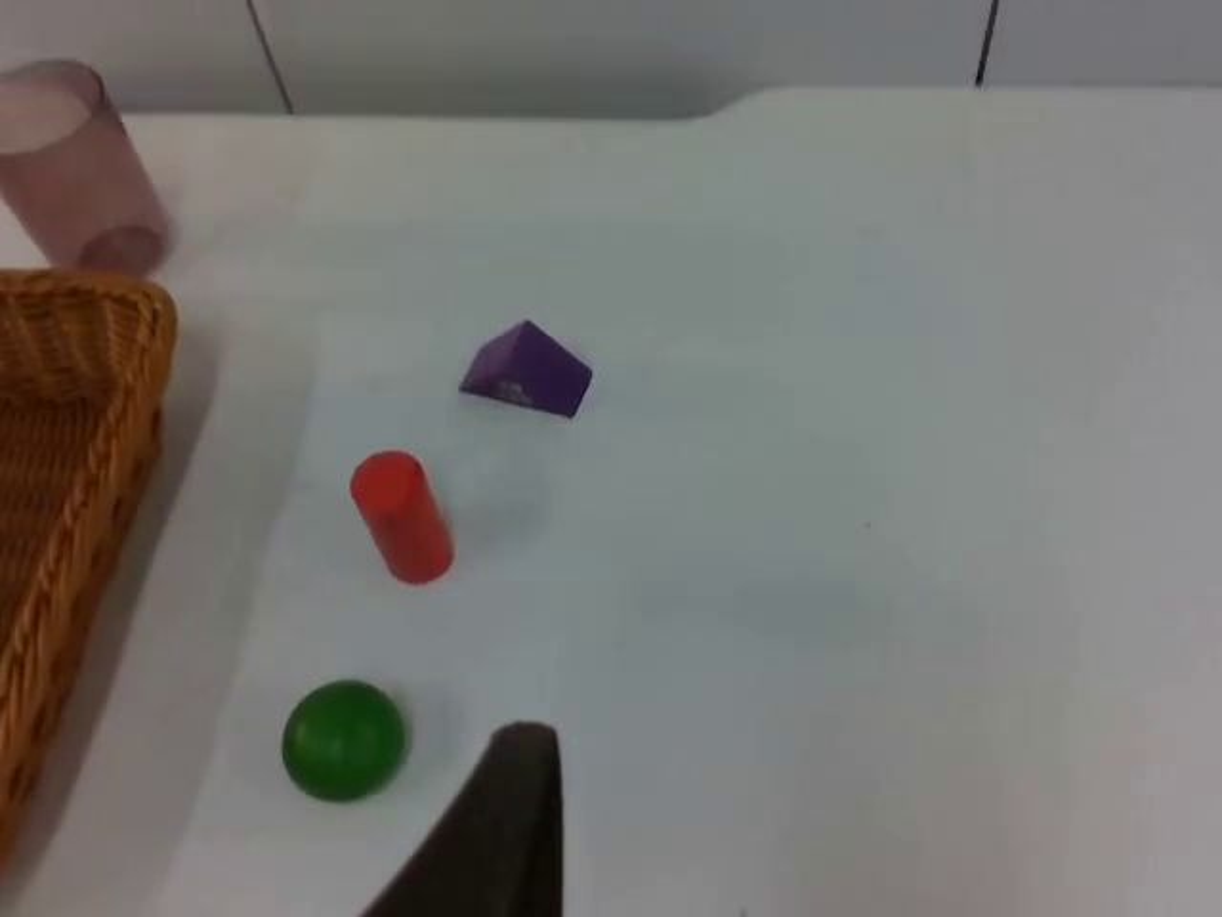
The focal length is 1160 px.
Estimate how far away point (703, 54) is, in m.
0.659
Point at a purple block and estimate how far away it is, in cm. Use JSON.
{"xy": [526, 369], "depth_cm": 52.4}
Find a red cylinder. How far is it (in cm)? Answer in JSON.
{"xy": [403, 518], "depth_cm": 45.2}
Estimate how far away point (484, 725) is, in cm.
45.7
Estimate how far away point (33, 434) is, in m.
0.550
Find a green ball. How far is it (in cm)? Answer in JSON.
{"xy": [346, 738], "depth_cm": 42.2}
